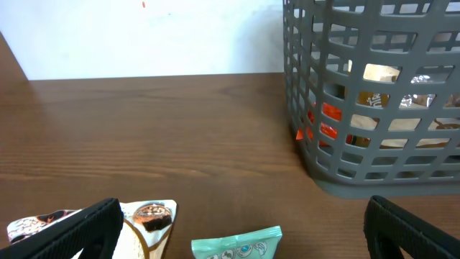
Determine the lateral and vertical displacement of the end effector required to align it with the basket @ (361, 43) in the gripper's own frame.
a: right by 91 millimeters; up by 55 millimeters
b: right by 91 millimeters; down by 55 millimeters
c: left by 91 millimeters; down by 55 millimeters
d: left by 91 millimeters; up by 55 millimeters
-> a
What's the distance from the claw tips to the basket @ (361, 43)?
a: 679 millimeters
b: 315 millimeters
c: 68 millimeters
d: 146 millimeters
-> d
